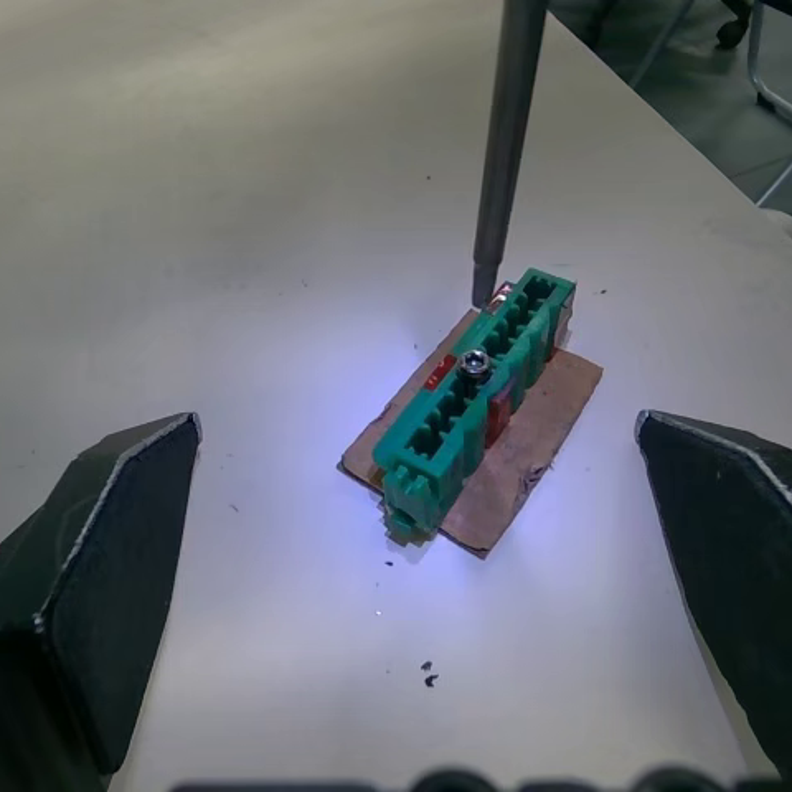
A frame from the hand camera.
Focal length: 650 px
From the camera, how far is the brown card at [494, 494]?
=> about 10.1 cm
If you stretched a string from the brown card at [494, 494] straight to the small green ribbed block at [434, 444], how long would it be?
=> about 1.3 cm
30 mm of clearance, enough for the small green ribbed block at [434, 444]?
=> yes
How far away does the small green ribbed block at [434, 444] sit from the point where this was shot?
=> about 9.8 cm
